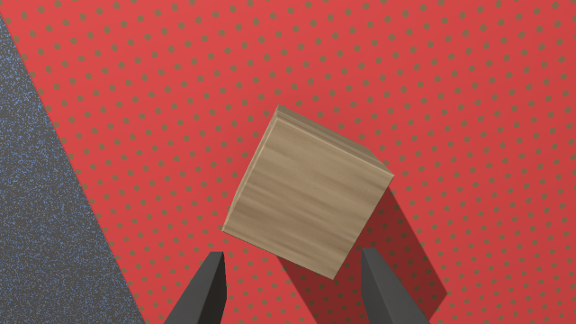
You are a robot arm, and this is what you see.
Prompt: Looking at this photo, what's the depth of point (194, 177) in inches?
Response: ~8.3 in

Prompt: Determine whether the cube located at (307, 193) is located at a distance greater than 10 in from the camera.
Response: nope

Prompt: I want to know how far point (291, 291) is from the camera. [inches]
Response: ~9.0 in

Prompt: whats closer to the camera point (115, 314) or point (466, 23)
Response: point (466, 23)

Prompt: how far is it point (115, 314) to the cube located at (307, 193)
[inches]
Response: ~52.7 in

Prompt: For point (42, 147) and point (454, 281), which is farther from the camera?
Response: point (42, 147)

Prompt: Distance of point (194, 177) relative to point (42, 147) in inches?
Response: ~44.3 in

